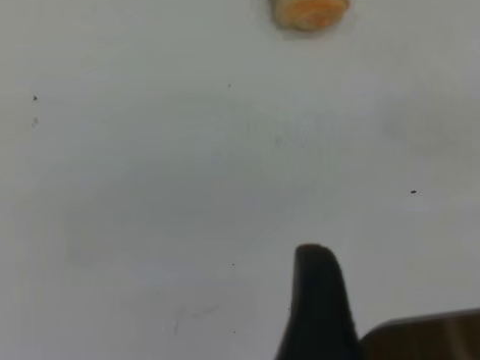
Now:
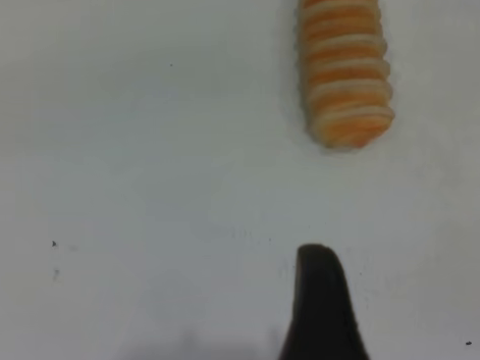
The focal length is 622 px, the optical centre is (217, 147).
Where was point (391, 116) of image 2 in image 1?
[348, 2]
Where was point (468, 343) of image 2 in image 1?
[413, 191]
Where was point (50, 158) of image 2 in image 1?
[37, 33]
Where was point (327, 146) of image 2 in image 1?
[290, 27]
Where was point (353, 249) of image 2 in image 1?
[310, 114]
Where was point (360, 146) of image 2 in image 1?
[319, 30]
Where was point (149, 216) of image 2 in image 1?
[125, 82]
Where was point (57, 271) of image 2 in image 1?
[36, 122]
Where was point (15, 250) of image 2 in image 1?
out of view
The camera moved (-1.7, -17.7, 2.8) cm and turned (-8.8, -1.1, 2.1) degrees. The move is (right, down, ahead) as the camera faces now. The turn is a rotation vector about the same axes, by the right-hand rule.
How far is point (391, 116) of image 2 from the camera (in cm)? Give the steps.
Same point in image 1: (348, 2)
Lens distortion: small
Corrected for the turn = (348, 2) rotated by (8.8, 1.1, -2.1) degrees = (360, -110)
Parallax in y = -110 - 116 = -226 px
Pixels from centre = -110 - 147 = -257 px
Depth = (focal length * move down - pixels from centre * move ahead) / parallax = (622 * (-17.7) - (-257) * 2.8) / (-226) = (-11009.4 - (-719.6)) / (-226) = -10289.8 / (-226) = 45.5 cm
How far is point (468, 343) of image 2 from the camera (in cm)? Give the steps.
Same point in image 1: (413, 191)
Lens distortion: small
Corrected for the turn = (413, 191) rotated by (8.8, 1.1, -2.1) degrees = (426, 88)
Parallax in y = 88 - 343 = -255 px
Pixels from centre = 88 - 147 = -59 px
Depth = (focal length * move down - pixels from centre * move ahead) / parallax = (622 * (-17.7) - (-59) * 2.8) / (-255) = (-11009.4 - (-165.2)) / (-255) = -10844.2 / (-255) = 42.5 cm
